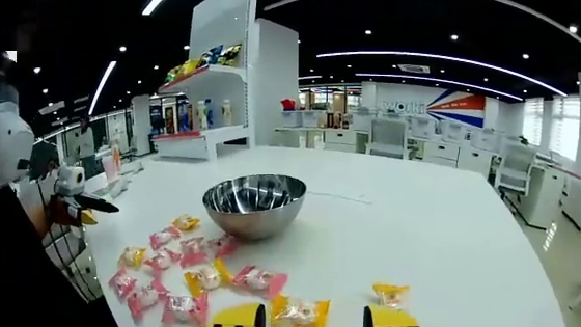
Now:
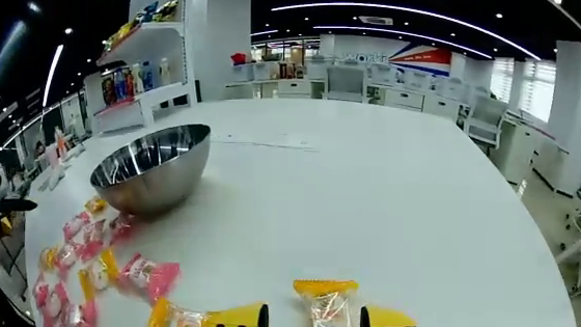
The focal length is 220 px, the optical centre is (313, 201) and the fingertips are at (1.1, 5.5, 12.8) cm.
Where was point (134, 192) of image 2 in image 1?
[247, 223]
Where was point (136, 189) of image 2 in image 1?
[250, 221]
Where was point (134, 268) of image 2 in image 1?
[252, 275]
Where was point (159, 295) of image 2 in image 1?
[274, 294]
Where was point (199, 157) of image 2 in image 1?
[298, 205]
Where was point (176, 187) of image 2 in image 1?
[278, 224]
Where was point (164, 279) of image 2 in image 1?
[277, 285]
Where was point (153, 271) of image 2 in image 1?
[271, 278]
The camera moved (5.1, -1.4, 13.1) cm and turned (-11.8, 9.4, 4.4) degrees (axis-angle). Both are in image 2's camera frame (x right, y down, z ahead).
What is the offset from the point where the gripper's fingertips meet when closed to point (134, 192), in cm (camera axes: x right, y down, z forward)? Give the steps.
In image 1: (247, 223)
Lens distortion: too large to triangulate
Depth ≈ 18.1 cm
Right of the camera ≈ -19.6 cm
Down from the camera ≈ -1.0 cm
Offset = (right, down, depth) - fingertips = (-19.6, -1.0, 18.1) - (1.1, 5.5, 12.8) = (-20.7, -6.5, 5.3) cm
Between the fingers? no
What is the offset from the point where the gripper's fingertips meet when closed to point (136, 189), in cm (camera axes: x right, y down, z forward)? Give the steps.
In image 1: (250, 221)
Lens distortion: too large to triangulate
Depth ≈ 18.0 cm
Right of the camera ≈ -19.1 cm
Down from the camera ≈ -1.3 cm
Offset = (right, down, depth) - fingertips = (-19.1, -1.3, 18.0) - (1.1, 5.5, 12.8) = (-20.2, -6.8, 5.2) cm
Between the fingers? no
